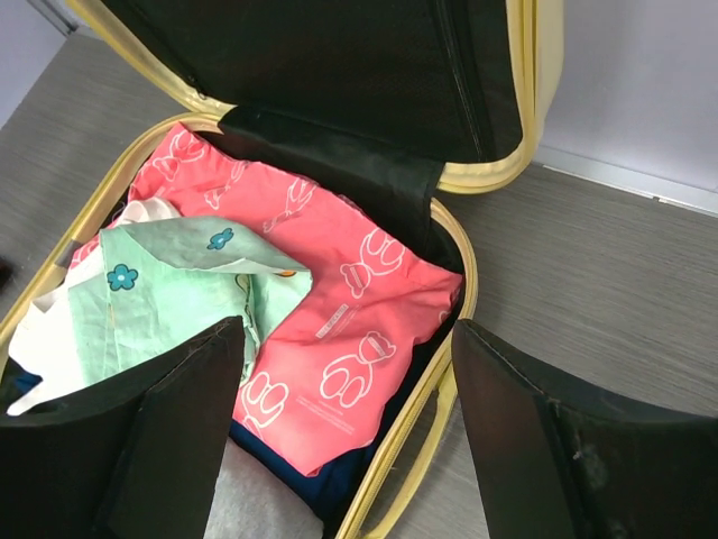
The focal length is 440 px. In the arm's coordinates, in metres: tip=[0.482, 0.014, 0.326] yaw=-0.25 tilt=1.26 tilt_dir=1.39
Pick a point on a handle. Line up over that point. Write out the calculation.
Handle: pixel (447, 386)
Where the gripper would land: (408, 393)
Error right in the picture ≈ 0.028 m
Error up in the picture ≈ 0.009 m
Picture right, in the arm's axes = (cos(yaw), sin(yaw)) = (cos(-0.25), sin(-0.25)) = (0.969, -0.247)
Picture up, in the arm's axes = (-sin(yaw), cos(yaw)) = (0.247, 0.969)
Move = error right * picture right + error up * picture up = 0.028 * (0.969, -0.247) + 0.009 * (0.247, 0.969) = (0.029, 0.002) m
New position = tip + move = (0.482, 0.014) + (0.029, 0.002) = (0.511, 0.016) m
Length of the move = sqrt(0.029^2 + 0.002^2) = 0.029 m
Already lined up (within 0.02 m)? 0.029 >= 0.02, so no
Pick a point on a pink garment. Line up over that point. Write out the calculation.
Pink garment: pixel (334, 362)
Where the gripper would land: (408, 393)
Error right in the picture ≈ -0.053 m
Error up in the picture ≈ 0.024 m
Picture right, in the arm's axes = (cos(yaw), sin(yaw)) = (cos(-0.25), sin(-0.25)) = (0.969, -0.247)
Picture up, in the arm's axes = (-sin(yaw), cos(yaw)) = (0.247, 0.969)
Move = error right * picture right + error up * picture up = -0.053 * (0.969, -0.247) + 0.024 * (0.247, 0.969) = (-0.045, 0.036) m
New position = tip + move = (0.482, 0.014) + (-0.045, 0.036) = (0.437, 0.050) m
Length of the move = sqrt((-0.045)^2 + 0.036^2) = 0.058 m
Already lined up (within 0.02 m)? 0.058 >= 0.02, so no
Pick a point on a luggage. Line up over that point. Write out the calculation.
Luggage: pixel (395, 101)
Where the gripper would land: (408, 393)
Error right in the picture ≈ 0.007 m (measured in the arm's xy plane; from this camera angle, the point appears left of the landing spot)
Error up in the picture ≈ 0.209 m
Picture right, in the arm's axes = (cos(yaw), sin(yaw)) = (cos(-0.25), sin(-0.25)) = (0.969, -0.247)
Picture up, in the arm's axes = (-sin(yaw), cos(yaw)) = (0.247, 0.969)
Move = error right * picture right + error up * picture up = 0.007 * (0.969, -0.247) + 0.209 * (0.247, 0.969) = (0.058, 0.201) m
New position = tip + move = (0.482, 0.014) + (0.058, 0.201) = (0.540, 0.215) m
Length of the move = sqrt(0.058^2 + 0.201^2) = 0.209 m
Already lined up (within 0.02 m)? 0.209 >= 0.02, so no
